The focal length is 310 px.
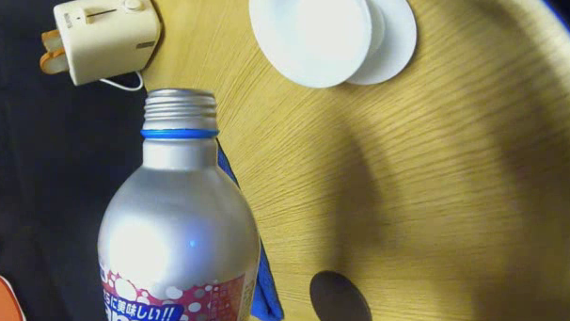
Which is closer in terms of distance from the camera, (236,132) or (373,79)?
(373,79)

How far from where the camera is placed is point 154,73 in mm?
513

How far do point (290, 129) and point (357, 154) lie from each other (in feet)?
0.272

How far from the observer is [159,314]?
75 millimetres

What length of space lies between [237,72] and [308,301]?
12.54 inches

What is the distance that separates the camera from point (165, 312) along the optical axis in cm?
7.5

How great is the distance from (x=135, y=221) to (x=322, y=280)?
27.7cm

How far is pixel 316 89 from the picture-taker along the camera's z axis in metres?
0.247

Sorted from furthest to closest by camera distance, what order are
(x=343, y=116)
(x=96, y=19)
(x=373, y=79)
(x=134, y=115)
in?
(x=134, y=115) > (x=96, y=19) > (x=343, y=116) > (x=373, y=79)

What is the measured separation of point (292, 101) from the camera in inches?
10.81

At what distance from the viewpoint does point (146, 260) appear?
7.5 cm

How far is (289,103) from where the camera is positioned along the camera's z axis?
0.280 metres

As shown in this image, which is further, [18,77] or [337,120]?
[18,77]

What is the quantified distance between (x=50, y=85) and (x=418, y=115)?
0.573m

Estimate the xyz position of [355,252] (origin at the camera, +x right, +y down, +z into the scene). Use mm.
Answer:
(69, 89, 261)

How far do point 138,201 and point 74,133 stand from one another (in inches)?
19.40

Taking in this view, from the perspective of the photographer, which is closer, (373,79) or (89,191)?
(373,79)

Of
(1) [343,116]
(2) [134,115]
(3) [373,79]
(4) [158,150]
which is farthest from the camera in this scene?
(2) [134,115]

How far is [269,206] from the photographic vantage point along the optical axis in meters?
0.361

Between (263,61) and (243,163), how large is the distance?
159 millimetres

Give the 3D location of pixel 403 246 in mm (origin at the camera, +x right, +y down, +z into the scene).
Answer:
(97, 67, 214)

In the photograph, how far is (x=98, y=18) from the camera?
34.0 cm

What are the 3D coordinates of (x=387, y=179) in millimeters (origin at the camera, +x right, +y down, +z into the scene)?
(77, 12, 216)
